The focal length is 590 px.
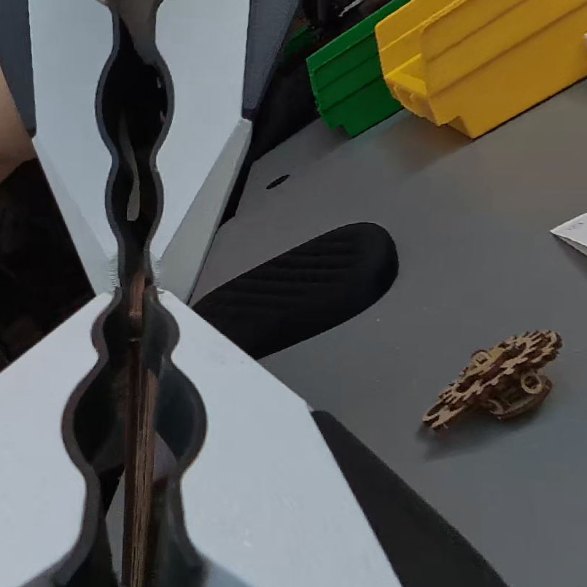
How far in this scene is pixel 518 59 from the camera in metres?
0.53

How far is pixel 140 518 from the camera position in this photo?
152 millimetres

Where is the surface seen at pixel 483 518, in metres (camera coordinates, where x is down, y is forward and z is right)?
(0.082, 0.227, 0.063)

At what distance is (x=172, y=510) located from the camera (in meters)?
0.07

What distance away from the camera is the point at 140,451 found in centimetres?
14.1

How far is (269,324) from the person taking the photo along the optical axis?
40.9 cm

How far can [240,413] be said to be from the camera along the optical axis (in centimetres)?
9.4

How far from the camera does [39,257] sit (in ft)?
8.39

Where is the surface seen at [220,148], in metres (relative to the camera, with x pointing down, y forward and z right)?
(-0.037, 0.157, -0.021)

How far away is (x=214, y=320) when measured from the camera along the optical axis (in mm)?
467

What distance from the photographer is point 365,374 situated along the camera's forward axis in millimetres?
337
